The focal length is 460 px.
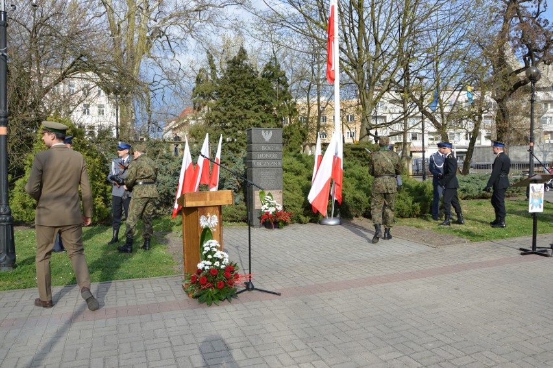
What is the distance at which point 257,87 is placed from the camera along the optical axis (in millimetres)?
25828

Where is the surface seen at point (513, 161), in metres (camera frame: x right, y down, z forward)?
(20.94, -2.01, 40.72)

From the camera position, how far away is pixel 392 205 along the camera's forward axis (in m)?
9.50

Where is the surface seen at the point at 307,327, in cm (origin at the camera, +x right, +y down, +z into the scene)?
(32, 149, 479)

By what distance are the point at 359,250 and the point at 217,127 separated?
1720cm

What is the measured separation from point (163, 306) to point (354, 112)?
16.5 m

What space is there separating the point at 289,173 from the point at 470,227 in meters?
5.07

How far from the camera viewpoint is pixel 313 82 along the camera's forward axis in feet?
108

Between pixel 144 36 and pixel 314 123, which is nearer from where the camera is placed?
pixel 144 36

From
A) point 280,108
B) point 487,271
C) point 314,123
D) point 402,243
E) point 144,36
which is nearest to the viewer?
point 487,271

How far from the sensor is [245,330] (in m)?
4.72

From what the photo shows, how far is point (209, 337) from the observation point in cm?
453

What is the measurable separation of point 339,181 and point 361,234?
59.2 inches

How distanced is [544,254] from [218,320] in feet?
20.5

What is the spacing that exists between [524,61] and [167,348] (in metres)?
27.0

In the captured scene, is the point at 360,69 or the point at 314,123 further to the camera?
the point at 314,123

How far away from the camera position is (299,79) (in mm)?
38094

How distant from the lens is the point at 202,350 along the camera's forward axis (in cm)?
422

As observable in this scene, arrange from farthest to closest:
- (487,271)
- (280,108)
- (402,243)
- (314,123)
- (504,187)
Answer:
(314,123) → (280,108) → (504,187) → (402,243) → (487,271)

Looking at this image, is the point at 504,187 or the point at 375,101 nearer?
the point at 504,187

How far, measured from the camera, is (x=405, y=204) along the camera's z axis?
12.8 meters

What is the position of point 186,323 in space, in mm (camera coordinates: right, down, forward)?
(-958, 1488, 4918)

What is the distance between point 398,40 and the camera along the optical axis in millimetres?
17766
